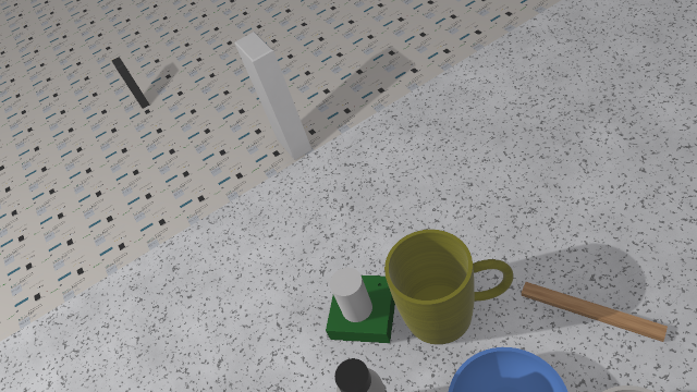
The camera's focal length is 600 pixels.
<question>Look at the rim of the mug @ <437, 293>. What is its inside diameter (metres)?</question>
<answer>0.077</answer>
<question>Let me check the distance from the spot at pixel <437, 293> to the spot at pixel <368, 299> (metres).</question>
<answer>0.083</answer>
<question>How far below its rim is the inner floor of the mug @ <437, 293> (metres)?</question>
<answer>0.095</answer>
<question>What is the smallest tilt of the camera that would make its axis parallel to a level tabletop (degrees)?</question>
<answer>49</answer>
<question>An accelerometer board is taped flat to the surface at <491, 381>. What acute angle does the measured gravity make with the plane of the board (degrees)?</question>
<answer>59</answer>
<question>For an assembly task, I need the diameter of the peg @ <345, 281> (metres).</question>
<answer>0.034</answer>
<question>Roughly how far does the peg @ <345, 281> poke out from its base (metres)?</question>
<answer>0.057</answer>
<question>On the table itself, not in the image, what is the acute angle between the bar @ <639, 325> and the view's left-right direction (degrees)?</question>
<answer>29</answer>
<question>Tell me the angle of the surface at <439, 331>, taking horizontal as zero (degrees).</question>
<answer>85</answer>
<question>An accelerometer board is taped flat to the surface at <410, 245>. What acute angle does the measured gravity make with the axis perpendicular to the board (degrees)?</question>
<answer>89</answer>
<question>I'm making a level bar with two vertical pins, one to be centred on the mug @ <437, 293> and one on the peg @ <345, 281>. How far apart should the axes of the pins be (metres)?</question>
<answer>0.086</answer>
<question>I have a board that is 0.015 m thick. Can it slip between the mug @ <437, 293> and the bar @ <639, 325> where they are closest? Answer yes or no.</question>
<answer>yes</answer>
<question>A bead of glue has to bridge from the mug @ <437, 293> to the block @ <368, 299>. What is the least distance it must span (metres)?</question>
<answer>0.010</answer>
